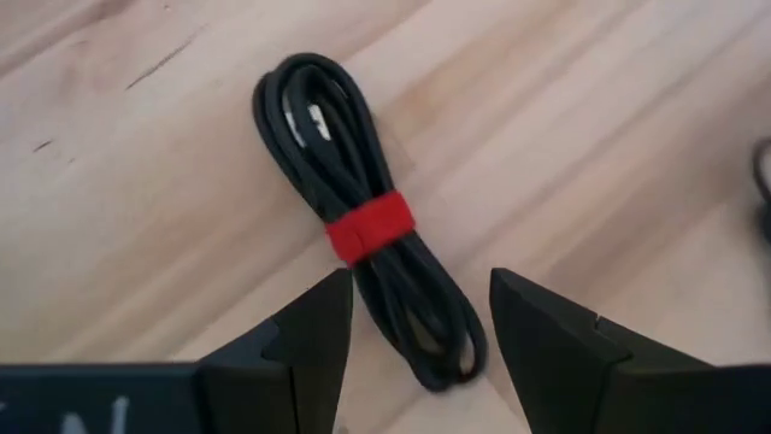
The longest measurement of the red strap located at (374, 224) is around 1.1 inches.
